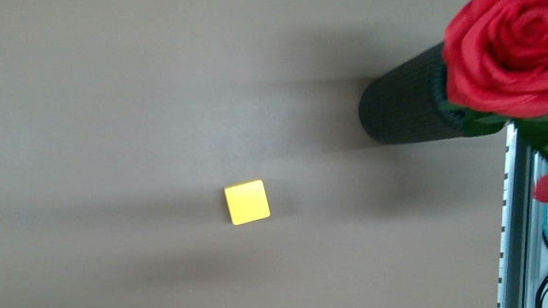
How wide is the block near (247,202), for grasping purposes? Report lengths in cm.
Somewhere near 5.4 cm.

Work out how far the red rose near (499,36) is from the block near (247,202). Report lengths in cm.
It's about 30.5 cm.

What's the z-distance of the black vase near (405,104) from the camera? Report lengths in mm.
That's 392 mm.

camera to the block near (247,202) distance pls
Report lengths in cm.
The camera is 47.9 cm from the block near (247,202).

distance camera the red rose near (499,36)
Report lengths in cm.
It's roughly 25.5 cm from the lens.

